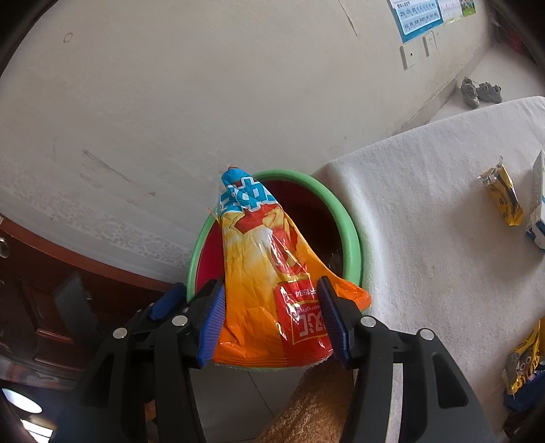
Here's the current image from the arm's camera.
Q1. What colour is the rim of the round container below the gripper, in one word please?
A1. Green

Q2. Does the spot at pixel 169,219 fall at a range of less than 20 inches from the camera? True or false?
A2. True.

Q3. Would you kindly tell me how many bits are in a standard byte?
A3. Eight bits

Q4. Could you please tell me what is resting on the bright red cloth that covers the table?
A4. The cloth covering the table is actually white or pale grey, and some small wrappers are resting on it.

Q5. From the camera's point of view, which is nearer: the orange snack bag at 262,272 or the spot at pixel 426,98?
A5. The orange snack bag at 262,272.

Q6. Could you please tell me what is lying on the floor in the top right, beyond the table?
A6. A pair of shoes

